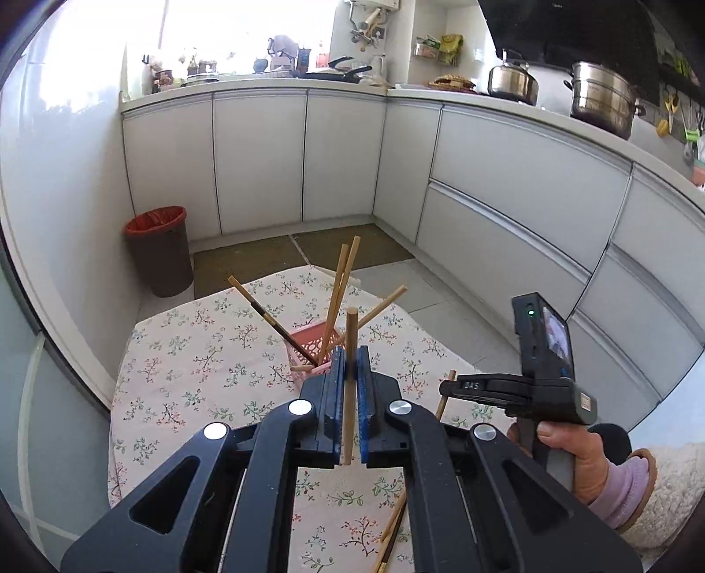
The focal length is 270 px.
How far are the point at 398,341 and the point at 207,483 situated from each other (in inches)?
18.70

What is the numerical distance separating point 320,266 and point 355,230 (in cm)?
39.1

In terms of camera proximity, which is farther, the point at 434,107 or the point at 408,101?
the point at 408,101

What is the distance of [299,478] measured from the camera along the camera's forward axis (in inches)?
11.22

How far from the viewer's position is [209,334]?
1.509 ft

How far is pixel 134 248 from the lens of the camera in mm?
747

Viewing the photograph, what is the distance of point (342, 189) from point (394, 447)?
134.9 centimetres

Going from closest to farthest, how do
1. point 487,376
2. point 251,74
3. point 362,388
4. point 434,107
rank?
point 362,388 < point 487,376 < point 434,107 < point 251,74

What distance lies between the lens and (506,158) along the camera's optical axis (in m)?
0.674

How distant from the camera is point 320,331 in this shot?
1.286 ft

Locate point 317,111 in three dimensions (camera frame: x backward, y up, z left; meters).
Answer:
(-0.997, 0.771, 0.151)

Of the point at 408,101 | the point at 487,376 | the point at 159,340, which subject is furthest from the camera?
the point at 408,101

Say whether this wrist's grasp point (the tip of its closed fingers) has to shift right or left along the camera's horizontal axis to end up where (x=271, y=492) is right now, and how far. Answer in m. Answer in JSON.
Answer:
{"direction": "left", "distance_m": 0.018}

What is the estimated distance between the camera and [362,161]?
1.247m

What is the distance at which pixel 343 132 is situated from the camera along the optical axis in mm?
1110

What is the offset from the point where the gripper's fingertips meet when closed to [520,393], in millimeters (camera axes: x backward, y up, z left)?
(-19, -37, -115)

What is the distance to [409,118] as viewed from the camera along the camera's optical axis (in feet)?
3.287

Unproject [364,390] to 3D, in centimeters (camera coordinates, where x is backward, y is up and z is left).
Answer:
(-8.7, -3.4, -0.4)

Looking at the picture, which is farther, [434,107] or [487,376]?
[434,107]

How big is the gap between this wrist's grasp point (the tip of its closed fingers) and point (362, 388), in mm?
42

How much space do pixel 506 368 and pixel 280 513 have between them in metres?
0.934

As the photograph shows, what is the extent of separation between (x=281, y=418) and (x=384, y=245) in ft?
4.321

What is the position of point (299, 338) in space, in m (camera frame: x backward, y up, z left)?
(-0.373, -0.071, 0.075)

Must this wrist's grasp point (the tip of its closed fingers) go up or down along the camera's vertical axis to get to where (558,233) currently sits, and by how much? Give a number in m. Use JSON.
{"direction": "up", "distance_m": 0.186}

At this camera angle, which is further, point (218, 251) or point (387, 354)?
point (218, 251)

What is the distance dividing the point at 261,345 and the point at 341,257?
0.233m

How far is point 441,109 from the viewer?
2.724 ft
